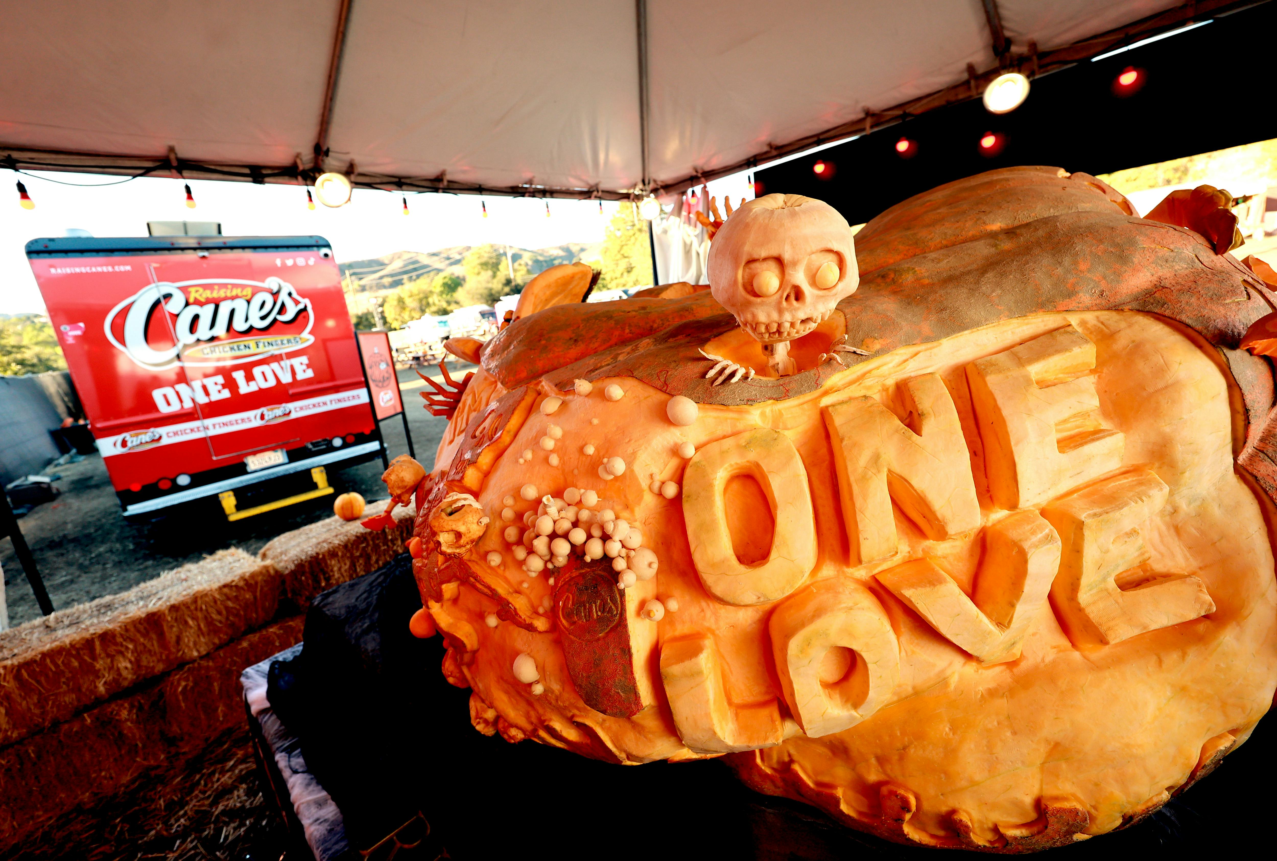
Estimate how far from the lens the hay bale at [335, 552] is. Roughly is fine.
Answer: ~343 centimeters
Is pixel [1187, 259] or is pixel [244, 637] the farther one from the camera?
Answer: Pixel [244, 637]
How far into the scene is pixel [66, 735], counting from the camera? Roughly is fine.
Answer: ~285 centimeters
How far does pixel [5, 8] lie from the point of view of this shot? Roughly is fine.
Answer: ~305 centimeters
